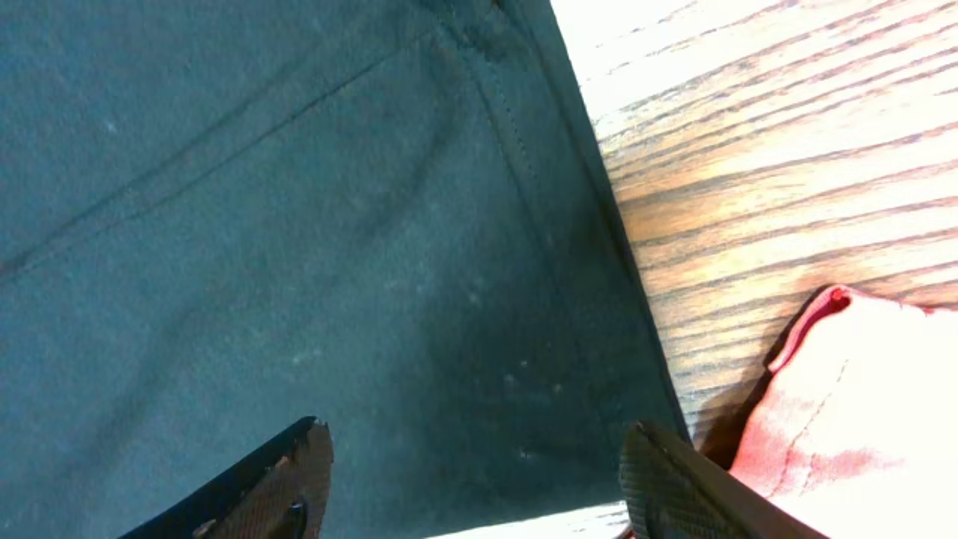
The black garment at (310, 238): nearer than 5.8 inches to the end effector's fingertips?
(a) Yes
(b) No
a
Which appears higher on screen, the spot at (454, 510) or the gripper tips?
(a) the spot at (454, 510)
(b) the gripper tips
b
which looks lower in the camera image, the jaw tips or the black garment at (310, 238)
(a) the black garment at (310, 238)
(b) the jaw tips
b
